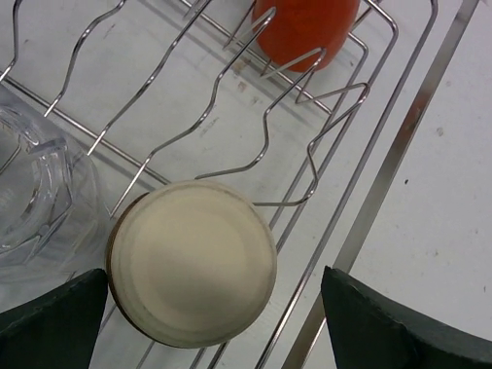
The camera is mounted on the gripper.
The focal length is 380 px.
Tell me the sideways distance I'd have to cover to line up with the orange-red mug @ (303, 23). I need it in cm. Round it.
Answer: right: 5
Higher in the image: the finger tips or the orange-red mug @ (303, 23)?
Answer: the orange-red mug @ (303, 23)
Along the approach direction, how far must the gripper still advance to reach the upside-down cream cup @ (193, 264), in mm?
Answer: 9
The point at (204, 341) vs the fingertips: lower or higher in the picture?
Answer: lower
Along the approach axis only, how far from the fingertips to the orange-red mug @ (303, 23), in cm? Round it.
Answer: 16
